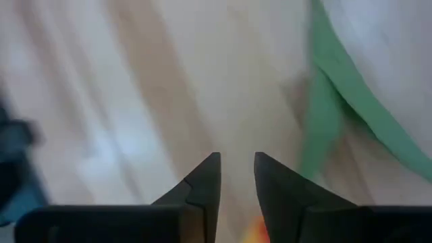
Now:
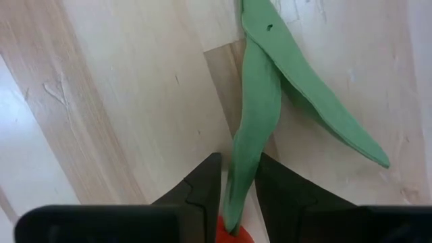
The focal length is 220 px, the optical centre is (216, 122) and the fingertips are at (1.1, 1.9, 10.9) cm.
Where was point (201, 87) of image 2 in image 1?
[277, 111]
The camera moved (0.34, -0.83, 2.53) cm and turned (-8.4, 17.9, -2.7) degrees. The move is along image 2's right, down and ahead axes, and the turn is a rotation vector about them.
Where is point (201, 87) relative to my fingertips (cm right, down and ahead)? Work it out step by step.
Match in image 1: (277, 111)
Lens distortion: small
Corrected for the turn = (277, 111) rotated by (8.4, -17.9, 2.7) degrees = (208, 80)
Disparity in x = 208 - 201 = 7 px, too small to triangulate
Depth by eye ≈ 9.8 cm
Right of the camera = (x - centre x) · depth / focal length = (201 - 216) · 9.8 / 220 = -0.7 cm
Down from the camera = (y - centre y) · depth / focal length = (87 - 122) · 9.8 / 220 = -1.6 cm
From the fingertips = (right, down, depth) - fingertips = (-0.7, -1.6, 9.8) - (1.1, 1.9, 10.9) = (-1.8, -3.5, -1.1) cm
Between the fingers? no
